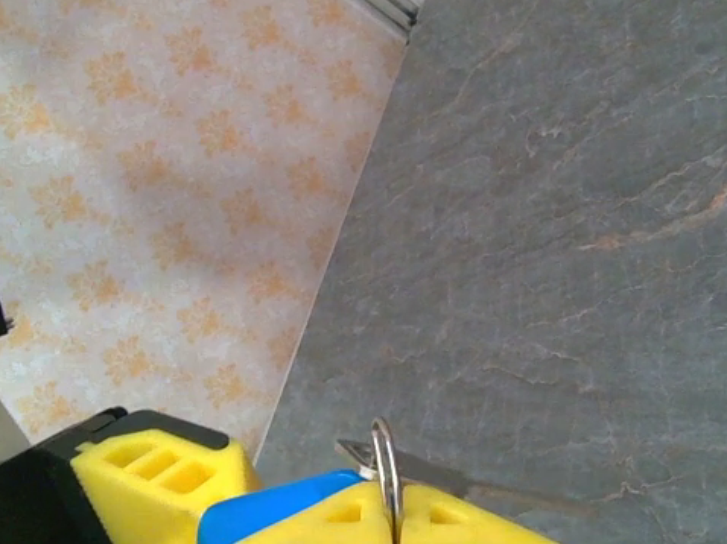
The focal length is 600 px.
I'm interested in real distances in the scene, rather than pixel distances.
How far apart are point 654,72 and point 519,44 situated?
6.79 inches

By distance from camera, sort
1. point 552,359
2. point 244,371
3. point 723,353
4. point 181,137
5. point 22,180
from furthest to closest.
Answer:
point 244,371 → point 181,137 → point 22,180 → point 552,359 → point 723,353

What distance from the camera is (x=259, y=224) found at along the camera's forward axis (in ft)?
2.496

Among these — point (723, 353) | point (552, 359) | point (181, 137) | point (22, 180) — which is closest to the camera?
point (723, 353)

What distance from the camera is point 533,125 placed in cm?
50.6

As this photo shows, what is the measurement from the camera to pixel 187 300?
0.725 m

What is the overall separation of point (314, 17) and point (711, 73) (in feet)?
1.714

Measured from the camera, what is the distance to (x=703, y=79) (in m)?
0.384

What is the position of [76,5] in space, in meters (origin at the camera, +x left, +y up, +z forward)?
(0.295, 0.275, 0.639)

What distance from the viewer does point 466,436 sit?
0.444 meters

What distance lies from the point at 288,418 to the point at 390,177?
11.61 inches

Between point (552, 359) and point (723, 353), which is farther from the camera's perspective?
point (552, 359)

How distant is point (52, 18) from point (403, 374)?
1.656ft

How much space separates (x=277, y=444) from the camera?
2.191ft

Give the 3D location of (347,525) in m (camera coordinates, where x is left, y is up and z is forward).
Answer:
(0.002, -0.033, 0.076)

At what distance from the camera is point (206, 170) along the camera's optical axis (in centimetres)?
72.1

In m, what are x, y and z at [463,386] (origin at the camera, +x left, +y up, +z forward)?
(-0.079, -0.091, 0.466)

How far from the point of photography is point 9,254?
2.064 feet

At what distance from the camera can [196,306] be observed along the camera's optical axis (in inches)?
28.79

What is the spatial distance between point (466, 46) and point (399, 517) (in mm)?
635

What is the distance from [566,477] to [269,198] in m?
0.520

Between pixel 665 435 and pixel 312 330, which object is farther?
pixel 312 330

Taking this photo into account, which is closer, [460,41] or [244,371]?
[460,41]
